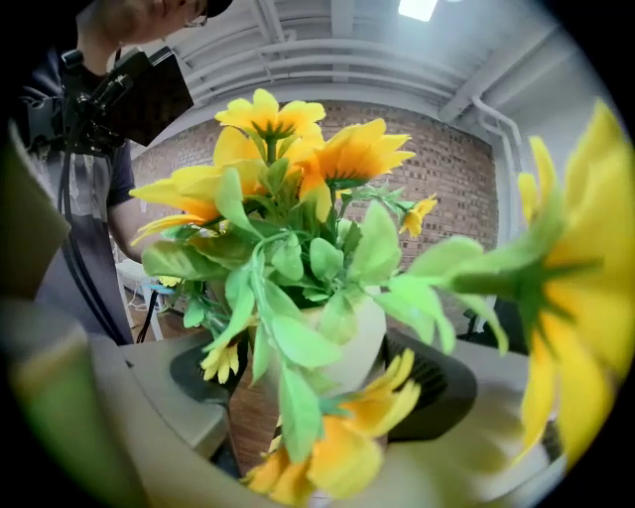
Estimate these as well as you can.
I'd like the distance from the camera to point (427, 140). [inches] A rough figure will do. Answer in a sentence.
Point (427, 140) lies at roughly 39 inches from the camera.
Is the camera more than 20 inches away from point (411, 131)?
Yes
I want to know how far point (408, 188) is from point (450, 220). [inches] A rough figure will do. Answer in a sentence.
In the real scene, point (408, 188) and point (450, 220) are separated by 20 inches, point to point.
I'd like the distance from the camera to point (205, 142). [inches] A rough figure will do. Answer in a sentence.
Point (205, 142) is at a depth of 45 inches.
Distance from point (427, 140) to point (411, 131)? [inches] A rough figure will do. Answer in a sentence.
Point (427, 140) lies at a distance from point (411, 131) of about 7 inches.
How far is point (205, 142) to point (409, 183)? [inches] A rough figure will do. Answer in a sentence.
distance from point (205, 142) to point (409, 183) is roughly 80 inches
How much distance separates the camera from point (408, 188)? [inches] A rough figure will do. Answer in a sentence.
From the lens, point (408, 188) is about 42 inches away.
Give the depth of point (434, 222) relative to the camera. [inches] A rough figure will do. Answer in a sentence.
From the lens, point (434, 222) is about 42 inches away.
